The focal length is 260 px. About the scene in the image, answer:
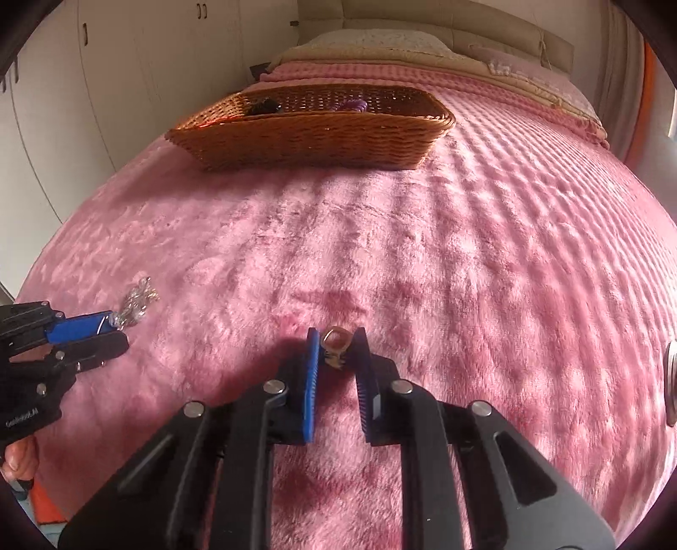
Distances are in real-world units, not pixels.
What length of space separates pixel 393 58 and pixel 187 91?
1134 millimetres

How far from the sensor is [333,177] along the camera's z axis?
22.2 cm

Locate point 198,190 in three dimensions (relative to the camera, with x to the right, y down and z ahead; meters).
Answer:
(-0.140, -0.085, 0.227)

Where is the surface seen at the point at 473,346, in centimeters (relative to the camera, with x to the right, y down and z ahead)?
(7.0, 3.7, 11.8)

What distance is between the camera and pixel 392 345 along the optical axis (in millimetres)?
124

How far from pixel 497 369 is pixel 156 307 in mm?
204

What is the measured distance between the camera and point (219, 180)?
9.29 inches

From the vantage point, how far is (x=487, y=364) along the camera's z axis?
4.39 inches

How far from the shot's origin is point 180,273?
0.157 meters

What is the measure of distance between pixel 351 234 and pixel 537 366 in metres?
0.145

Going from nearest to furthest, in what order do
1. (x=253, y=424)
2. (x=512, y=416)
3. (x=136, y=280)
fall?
(x=253, y=424) → (x=512, y=416) → (x=136, y=280)

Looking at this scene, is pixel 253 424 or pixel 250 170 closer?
pixel 253 424

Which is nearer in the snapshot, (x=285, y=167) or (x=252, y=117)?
(x=252, y=117)

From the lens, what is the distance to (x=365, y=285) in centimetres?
14.8

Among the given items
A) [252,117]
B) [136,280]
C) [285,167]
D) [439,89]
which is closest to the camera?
[136,280]

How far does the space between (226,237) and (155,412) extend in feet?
0.423

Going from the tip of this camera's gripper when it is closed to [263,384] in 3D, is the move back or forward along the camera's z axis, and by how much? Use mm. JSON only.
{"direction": "back", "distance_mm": 49}

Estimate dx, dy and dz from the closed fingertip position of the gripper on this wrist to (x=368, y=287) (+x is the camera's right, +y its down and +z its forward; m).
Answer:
(0.016, -0.029, 0.018)

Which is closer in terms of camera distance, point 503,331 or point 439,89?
point 503,331

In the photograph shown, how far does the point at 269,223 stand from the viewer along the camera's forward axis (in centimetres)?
18.6

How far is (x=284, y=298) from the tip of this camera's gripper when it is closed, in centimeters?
4.1

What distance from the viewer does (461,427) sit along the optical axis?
6.5cm

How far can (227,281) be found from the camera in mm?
152

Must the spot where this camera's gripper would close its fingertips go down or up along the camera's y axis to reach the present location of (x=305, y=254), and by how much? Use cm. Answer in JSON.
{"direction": "up", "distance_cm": 5.0}

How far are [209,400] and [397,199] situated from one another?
0.623 feet

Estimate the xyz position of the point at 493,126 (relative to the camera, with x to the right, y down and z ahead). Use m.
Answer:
(0.304, -0.288, 0.379)

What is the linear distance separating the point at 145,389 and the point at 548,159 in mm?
562
